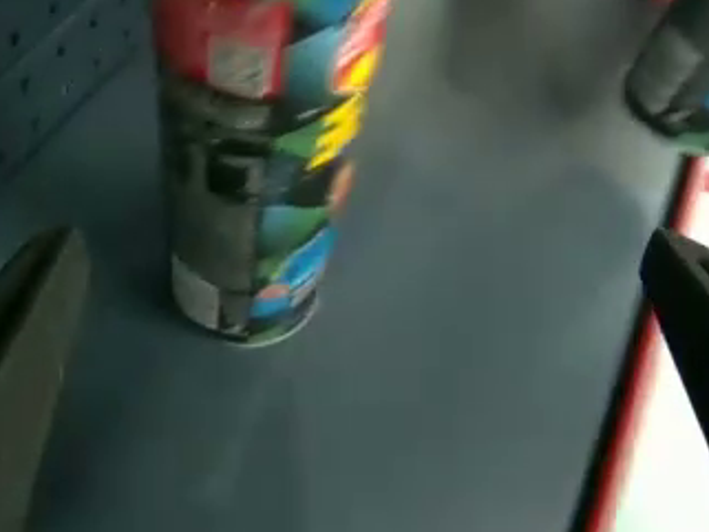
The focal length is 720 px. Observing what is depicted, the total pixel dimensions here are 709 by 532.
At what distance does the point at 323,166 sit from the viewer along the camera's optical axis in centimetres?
22.0

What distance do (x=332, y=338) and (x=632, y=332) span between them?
0.14 metres

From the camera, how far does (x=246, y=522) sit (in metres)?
0.26

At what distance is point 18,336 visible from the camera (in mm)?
94

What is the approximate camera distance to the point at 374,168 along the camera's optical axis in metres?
0.37

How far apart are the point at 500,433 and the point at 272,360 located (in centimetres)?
9.7

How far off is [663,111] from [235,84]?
0.25 meters

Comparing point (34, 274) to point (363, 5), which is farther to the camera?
point (363, 5)

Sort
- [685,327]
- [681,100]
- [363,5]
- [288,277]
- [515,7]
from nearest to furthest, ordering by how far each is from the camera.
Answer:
1. [685,327]
2. [363,5]
3. [288,277]
4. [681,100]
5. [515,7]

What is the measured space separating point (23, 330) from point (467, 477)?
0.720 feet

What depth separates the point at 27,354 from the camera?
3.83 inches

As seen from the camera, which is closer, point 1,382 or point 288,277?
point 1,382

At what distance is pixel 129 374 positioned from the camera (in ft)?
0.95

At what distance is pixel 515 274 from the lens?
0.34 metres

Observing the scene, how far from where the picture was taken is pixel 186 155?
214 millimetres

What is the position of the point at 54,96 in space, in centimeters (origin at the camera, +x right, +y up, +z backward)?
(-14.4, 8.1, -34.1)

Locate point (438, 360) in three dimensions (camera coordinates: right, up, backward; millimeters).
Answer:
(35, -41, -310)

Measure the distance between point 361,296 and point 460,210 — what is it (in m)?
0.07

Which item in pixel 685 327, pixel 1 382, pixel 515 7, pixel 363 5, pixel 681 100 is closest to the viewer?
pixel 1 382

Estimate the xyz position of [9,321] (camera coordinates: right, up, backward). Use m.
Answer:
(-0.048, -0.008, -0.099)

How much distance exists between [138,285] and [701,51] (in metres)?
0.27

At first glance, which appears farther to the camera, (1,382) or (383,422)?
(383,422)

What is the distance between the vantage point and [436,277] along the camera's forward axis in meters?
0.34
